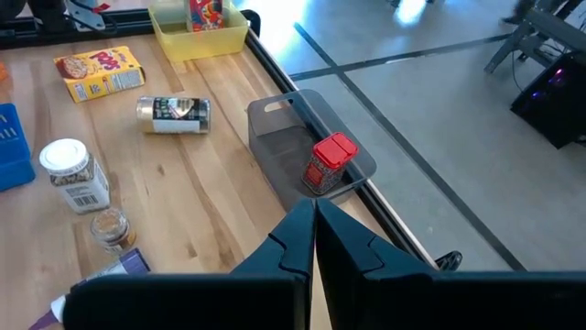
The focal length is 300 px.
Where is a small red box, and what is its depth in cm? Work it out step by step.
Location: (334, 152)
Edge pixels: (310, 189), (344, 135)
Size in pixels = sqrt((344 - 310)^2 + (189 - 135)^2) = 64 px
Actual size ≈ 10.0 cm
Distance from the camera = focal length * actual size / size in pixels = 300 * 10.0 / 64 = 46.9 cm
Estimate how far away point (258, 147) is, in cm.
47.1
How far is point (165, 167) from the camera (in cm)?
47.2
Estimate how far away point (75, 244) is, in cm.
37.9
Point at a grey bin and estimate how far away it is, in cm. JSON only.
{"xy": [287, 128], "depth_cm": 57.4}
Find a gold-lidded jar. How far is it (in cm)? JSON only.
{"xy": [113, 233], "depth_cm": 34.6}
